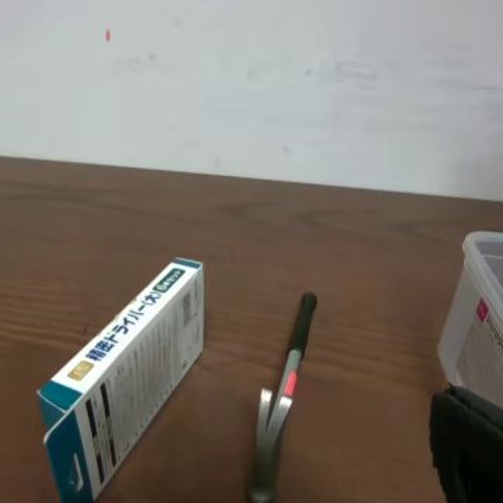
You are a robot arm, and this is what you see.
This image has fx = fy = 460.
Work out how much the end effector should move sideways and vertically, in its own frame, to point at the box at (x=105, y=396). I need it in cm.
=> left: 4.9 / down: 9.2
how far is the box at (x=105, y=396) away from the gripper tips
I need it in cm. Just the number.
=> 14.5
